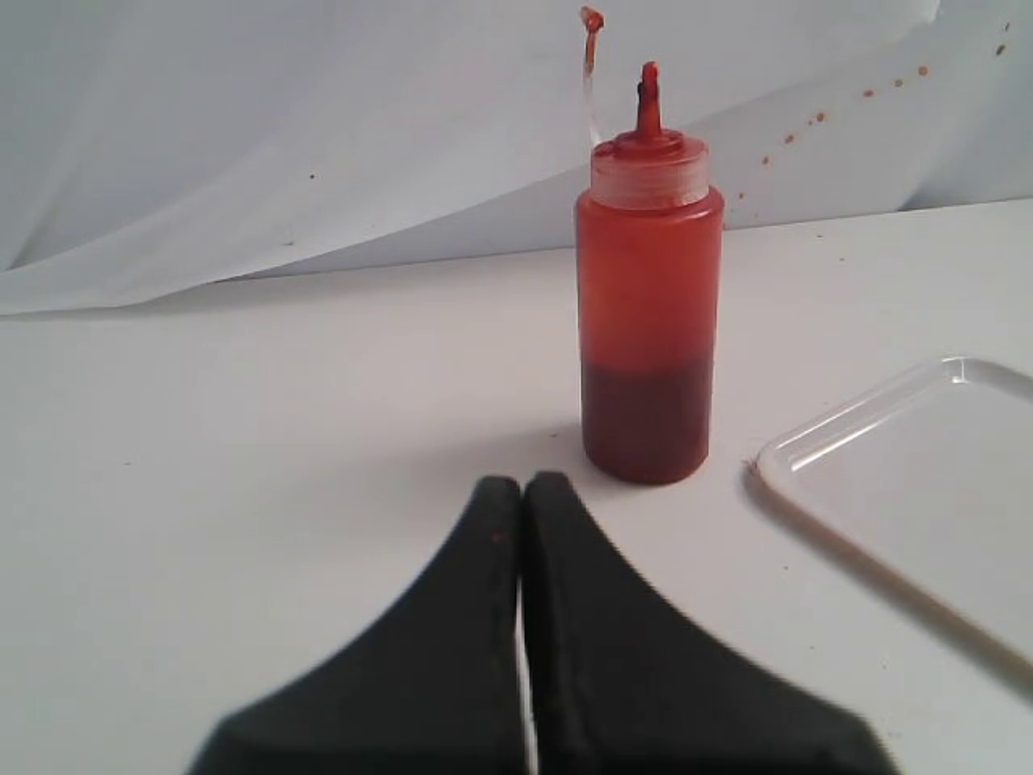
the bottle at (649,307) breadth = 7 centimetres
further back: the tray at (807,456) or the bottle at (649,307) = The tray
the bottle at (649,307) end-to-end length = 20 centimetres
